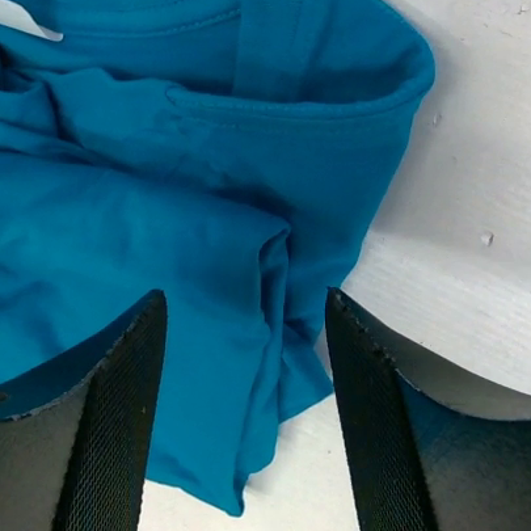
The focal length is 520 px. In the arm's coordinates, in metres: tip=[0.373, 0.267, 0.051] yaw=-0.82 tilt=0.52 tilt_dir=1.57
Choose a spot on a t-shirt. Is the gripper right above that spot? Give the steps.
T-shirt: at (198, 140)
Where the gripper would land: (259, 268)
Offset right in the image ≈ -0.025 m
Offset up in the image ≈ 0.034 m
Image right, in the arm's axes = (cos(yaw), sin(yaw)) = (cos(-0.82), sin(-0.82)) = (0.682, -0.731)
Image up, in the arm's axes = (-sin(yaw), cos(yaw)) = (0.731, 0.682)
Move = offset right × image right + offset up × image up = -0.025 × (0.682, -0.731) + 0.034 × (0.731, 0.682) = (0.008, 0.041) m
New position = tip + move = (0.373, 0.267) + (0.008, 0.041) = (0.381, 0.308) m
Length of the move = √(0.008² + 0.041²) = 0.042 m
Lined up (within 0.02 m)? 0.042 ≥ 0.02, so no
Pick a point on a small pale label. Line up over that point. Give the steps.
Small pale label: at (3, 12)
Where the gripper would land: (259, 268)
Offset right in the image ≈ -0.103 m
Offset up in the image ≈ 0.065 m
Image right, in the arm's axes = (cos(yaw), sin(yaw)) = (cos(-0.82), sin(-0.82)) = (0.682, -0.731)
Image up, in the arm's axes = (-sin(yaw), cos(yaw)) = (0.731, 0.682)
Move = offset right × image right + offset up × image up = -0.103 × (0.682, -0.731) + 0.065 × (0.731, 0.682) = (-0.023, 0.120) m
New position = tip + move = (0.373, 0.267) + (-0.023, 0.120) = (0.350, 0.387) m
Length of the move = √((-0.023)² + 0.120²) = 0.122 m
Lined up before moving (within 0.02 m)? 0.122 ≥ 0.02, so no
